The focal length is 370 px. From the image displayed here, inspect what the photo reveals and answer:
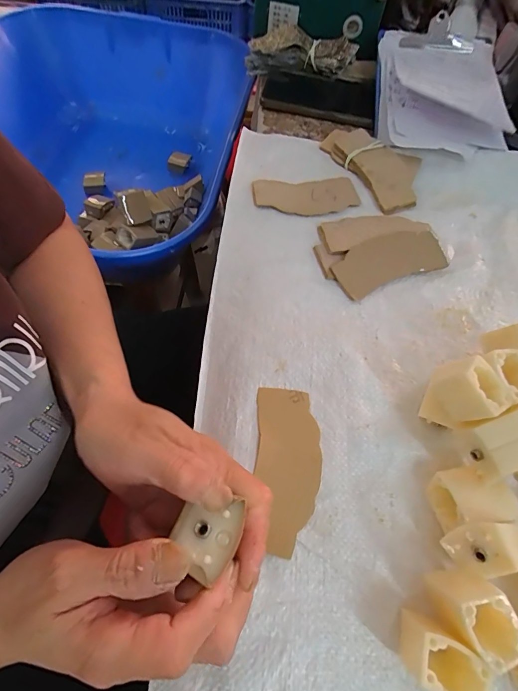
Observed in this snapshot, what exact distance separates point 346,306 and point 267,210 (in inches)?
5.16

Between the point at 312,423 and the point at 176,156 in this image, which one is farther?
the point at 176,156

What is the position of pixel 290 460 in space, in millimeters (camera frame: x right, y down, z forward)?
(22, 81, 265)

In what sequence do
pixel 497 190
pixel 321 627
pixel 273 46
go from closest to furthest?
pixel 321 627, pixel 497 190, pixel 273 46

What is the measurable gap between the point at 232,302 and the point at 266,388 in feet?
0.290

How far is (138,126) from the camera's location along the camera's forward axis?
83.8 centimetres

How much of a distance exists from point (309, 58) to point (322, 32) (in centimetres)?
3.1

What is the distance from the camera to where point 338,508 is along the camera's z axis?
255 mm

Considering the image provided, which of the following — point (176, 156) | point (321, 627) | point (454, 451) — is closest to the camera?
point (321, 627)

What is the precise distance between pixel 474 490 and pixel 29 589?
249 millimetres

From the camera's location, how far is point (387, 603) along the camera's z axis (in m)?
0.230

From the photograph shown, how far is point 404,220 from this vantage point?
1.274 feet

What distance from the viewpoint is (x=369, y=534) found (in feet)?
0.809

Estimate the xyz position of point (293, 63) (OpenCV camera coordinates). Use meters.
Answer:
(0.046, -0.382, 0.507)

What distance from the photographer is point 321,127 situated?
45.8 cm

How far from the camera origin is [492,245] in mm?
388

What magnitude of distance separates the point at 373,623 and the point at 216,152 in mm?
813

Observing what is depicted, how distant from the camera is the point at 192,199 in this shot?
2.179 ft

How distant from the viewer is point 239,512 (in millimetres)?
175

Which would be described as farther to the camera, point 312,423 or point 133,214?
point 133,214

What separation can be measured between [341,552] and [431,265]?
265mm

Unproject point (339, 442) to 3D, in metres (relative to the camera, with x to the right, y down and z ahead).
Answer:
(0.059, 0.072, 0.275)
